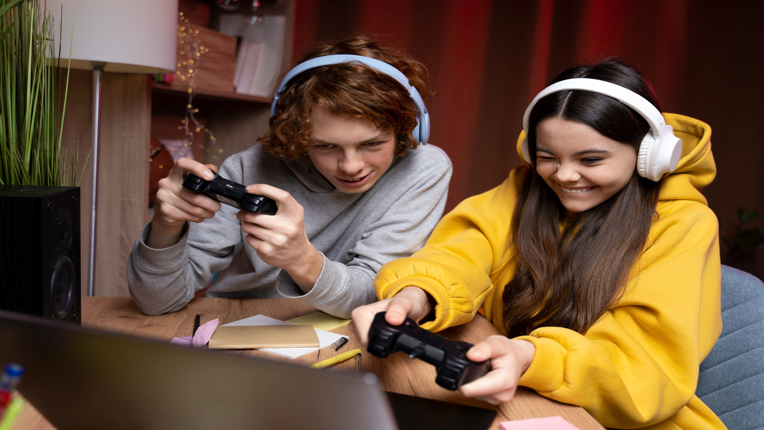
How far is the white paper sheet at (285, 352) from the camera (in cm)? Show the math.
Edge pixels: (223, 325), (348, 338)
Actual span across the view ≈ 21.3 cm
Apparent span = √((348 − 223)² + (338 − 325)²) = 126 px
Focal length ≈ 540 px
Distance from the camera = focal length × actual span ÷ apparent span = 540 × 21.3 ÷ 126 = 91.3 cm
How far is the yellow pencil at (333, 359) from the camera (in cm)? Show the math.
Edge pixels: (313, 368), (361, 350)
Actual span across the view ≈ 7.4 cm
Apparent span = √((361 − 313)² + (368 − 350)²) = 51 px
Distance from the camera = focal length × actual span ÷ apparent span = 540 × 7.4 ÷ 51 = 78.4 cm
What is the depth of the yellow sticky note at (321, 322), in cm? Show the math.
Edge pixels: (285, 321), (350, 319)
Actual span across the view ≈ 12.4 cm
Apparent span = √((350 − 285)² + (321 − 319)²) = 65 px
Distance from the camera = focal length × actual span ÷ apparent span = 540 × 12.4 ÷ 65 = 103.0 cm
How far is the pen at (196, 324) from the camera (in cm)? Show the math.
Edge pixels: (197, 314), (194, 335)
Actual span across the view ≈ 3.8 cm
Apparent span = √((197 − 194)² + (335 − 314)²) = 21 px
Distance from the camera = focal length × actual span ÷ apparent span = 540 × 3.8 ÷ 21 = 97.7 cm
